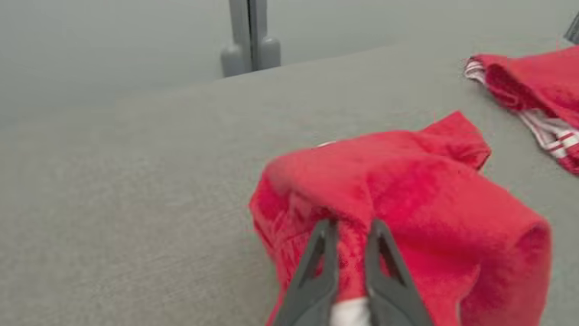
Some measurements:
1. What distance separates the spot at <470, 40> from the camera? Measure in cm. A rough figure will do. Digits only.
51
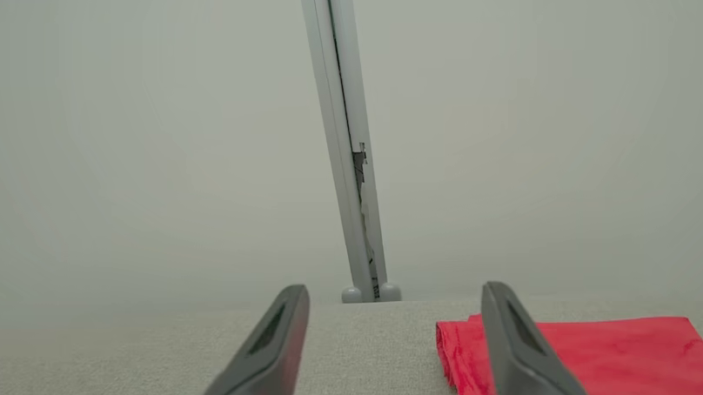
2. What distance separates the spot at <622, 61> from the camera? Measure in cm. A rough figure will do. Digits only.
61
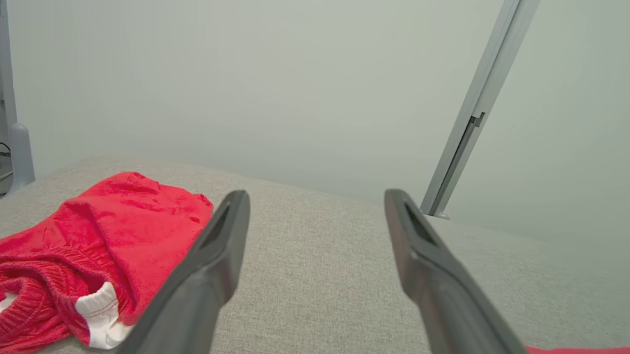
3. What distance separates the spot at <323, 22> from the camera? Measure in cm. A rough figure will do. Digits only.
67
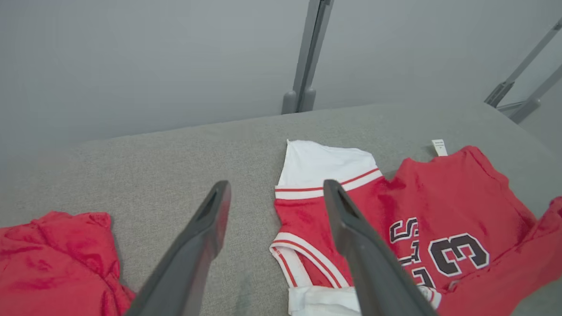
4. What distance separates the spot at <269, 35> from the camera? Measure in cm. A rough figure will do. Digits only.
57
